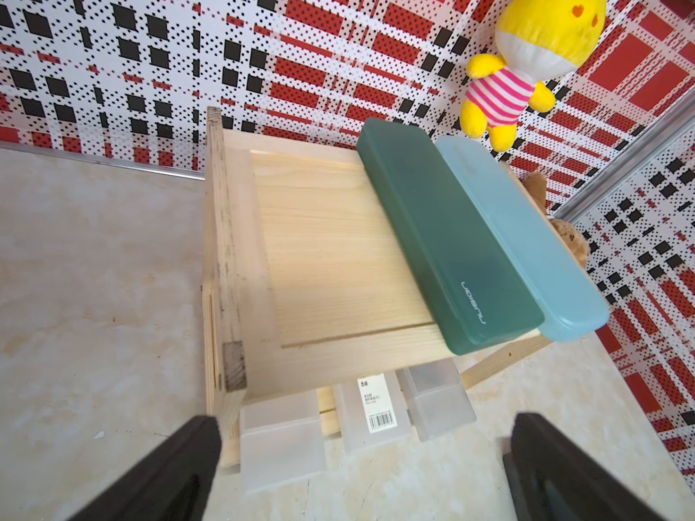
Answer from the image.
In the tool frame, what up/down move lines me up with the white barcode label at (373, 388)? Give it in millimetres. 193 millimetres down.
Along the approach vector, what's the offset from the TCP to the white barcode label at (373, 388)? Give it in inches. Approximately 7.2 inches.
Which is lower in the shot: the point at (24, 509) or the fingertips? The point at (24, 509).
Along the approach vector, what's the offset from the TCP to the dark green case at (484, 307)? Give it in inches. Approximately 4.0 inches.
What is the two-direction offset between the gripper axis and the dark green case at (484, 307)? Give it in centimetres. 7.5 centimetres right; 3.3 centimetres down.
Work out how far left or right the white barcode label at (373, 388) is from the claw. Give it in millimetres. 11 millimetres right.
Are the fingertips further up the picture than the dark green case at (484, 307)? No.
